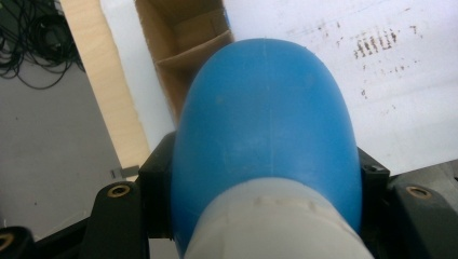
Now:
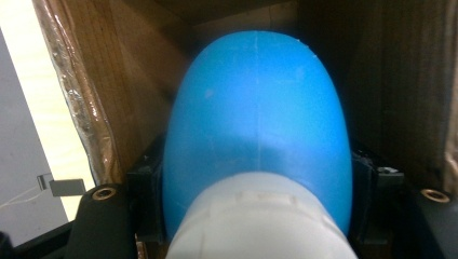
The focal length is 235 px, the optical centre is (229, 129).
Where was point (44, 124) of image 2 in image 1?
[116, 136]
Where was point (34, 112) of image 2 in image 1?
[110, 130]
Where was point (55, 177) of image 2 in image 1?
[123, 166]
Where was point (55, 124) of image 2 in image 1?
[122, 135]
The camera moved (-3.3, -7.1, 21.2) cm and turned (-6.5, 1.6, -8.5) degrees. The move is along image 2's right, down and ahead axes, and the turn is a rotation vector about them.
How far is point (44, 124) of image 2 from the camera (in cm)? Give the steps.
Match in image 1: (116, 136)
Lens distortion: small
With the camera's turn undone = (116, 136) rotated by (6.5, -1.6, 8.5) degrees = (109, 92)
Shift in x = 109 - 44 = 65 px
Pixels from centre = 109 - 229 = -120 px
Depth = (focal length × move right - pixels from centre × move ahead) / shift = (235 × (-3.3) - (-120) × 21.2) / 65 = (-775.5 - (-2544)) / 65 = 1768.5 / 65 = 27.2 cm
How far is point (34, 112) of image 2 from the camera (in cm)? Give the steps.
Match in image 1: (110, 130)
Lens distortion: small
With the camera's turn undone = (110, 130) rotated by (6.5, -1.6, 8.5) degrees = (104, 85)
Shift in x = 104 - 34 = 70 px
Pixels from centre = 104 - 229 = -125 px
Depth = (focal length × move right - pixels from centre × move ahead) / shift = (235 × (-3.3) - (-125) × 21.2) / 70 = (-775.5 - (-2650)) / 70 = 1874.5 / 70 = 26.8 cm
